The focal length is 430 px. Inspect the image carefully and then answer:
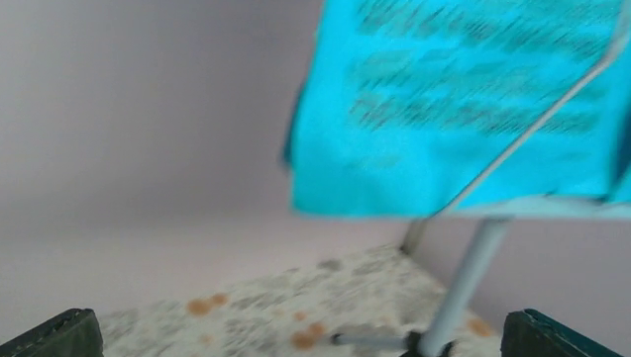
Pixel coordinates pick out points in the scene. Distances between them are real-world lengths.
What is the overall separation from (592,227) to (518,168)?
25.38 inches

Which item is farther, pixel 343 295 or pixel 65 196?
pixel 343 295

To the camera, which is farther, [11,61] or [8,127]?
[8,127]

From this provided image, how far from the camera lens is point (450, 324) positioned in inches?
14.93

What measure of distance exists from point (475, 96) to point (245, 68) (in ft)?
1.39

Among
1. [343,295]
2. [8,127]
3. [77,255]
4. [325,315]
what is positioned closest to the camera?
[8,127]

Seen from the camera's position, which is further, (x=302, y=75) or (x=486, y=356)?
(x=486, y=356)

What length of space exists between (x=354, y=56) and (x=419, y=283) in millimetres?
835

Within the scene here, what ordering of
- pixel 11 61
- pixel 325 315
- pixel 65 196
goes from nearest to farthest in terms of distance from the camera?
pixel 11 61 < pixel 65 196 < pixel 325 315

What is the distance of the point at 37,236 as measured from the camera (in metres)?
0.52

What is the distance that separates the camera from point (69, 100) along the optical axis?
461 millimetres

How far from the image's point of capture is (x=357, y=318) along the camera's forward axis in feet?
2.56

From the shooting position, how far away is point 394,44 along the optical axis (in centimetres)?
16.8

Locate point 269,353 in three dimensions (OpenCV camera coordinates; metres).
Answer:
(-0.071, 0.272, 0.663)

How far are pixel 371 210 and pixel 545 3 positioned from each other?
0.12 metres

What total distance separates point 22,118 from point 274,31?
31.8cm

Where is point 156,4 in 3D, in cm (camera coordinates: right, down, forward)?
(-17.7, -19.3, 46.3)

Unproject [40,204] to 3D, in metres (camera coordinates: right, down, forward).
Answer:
(-0.333, 0.031, 0.498)

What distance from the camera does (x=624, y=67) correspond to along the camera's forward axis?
0.789 ft

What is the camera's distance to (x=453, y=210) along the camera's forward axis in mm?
199

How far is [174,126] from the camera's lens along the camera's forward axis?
552 mm

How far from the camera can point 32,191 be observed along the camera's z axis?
48.5 cm

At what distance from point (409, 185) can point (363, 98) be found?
0.133ft
